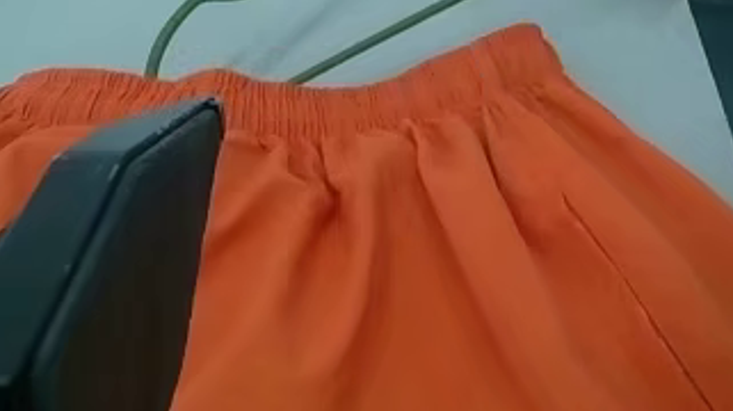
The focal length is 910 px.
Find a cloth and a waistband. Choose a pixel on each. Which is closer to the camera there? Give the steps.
Cloth: pixel (496, 355), depth: about 25.5 cm
Waistband: pixel (508, 60), depth: about 35.2 cm
Depths: 25.5 < 35.2
Closer to the camera: cloth
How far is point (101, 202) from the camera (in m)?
0.074
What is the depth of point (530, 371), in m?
0.246
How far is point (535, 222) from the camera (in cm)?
28.7
